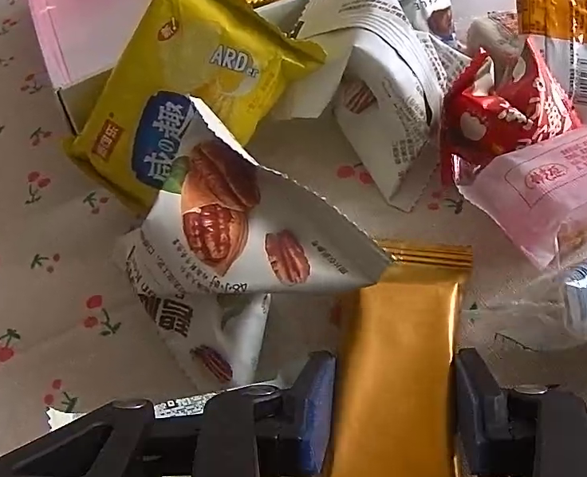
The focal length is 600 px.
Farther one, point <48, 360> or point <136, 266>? point <48, 360>
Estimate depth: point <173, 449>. 92 mm
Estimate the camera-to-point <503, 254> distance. 193 mm
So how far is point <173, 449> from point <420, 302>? 88 mm
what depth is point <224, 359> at 170 mm
